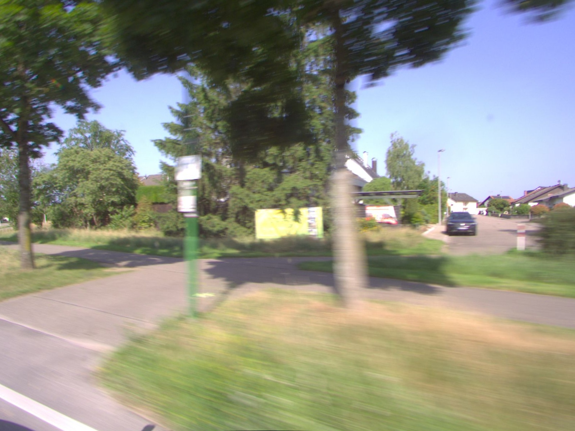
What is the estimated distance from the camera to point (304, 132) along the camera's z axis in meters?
6.24

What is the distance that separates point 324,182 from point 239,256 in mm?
9308

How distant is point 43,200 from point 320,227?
79.8ft

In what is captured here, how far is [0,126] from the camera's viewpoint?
992cm

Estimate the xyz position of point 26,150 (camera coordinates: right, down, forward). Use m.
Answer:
(-6.45, -1.55, 8.34)

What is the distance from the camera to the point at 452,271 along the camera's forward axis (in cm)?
842

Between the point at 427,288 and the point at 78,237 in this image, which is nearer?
the point at 427,288

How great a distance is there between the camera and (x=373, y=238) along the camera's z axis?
51.0ft

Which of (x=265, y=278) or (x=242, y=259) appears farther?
(x=242, y=259)

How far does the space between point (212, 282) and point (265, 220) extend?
1138 cm

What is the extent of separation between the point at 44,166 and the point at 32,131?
103 feet

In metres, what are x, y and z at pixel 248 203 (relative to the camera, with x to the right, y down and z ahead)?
(-2.16, -0.62, 19.19)

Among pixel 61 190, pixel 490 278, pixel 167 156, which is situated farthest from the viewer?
pixel 61 190

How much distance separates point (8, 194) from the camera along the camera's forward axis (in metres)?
31.0

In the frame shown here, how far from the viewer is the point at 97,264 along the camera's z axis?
9.23 metres

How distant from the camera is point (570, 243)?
9.26 m

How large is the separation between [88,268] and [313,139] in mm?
6434

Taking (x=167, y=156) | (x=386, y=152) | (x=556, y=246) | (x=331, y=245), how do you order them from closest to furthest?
(x=556, y=246) < (x=331, y=245) < (x=167, y=156) < (x=386, y=152)

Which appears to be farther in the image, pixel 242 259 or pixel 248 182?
pixel 248 182

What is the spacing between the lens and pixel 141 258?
11.0 meters

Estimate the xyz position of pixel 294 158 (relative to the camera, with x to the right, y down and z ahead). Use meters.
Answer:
(0.34, -3.07, 19.94)

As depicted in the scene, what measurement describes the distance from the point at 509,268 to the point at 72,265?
10417 mm

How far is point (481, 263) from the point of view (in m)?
8.68
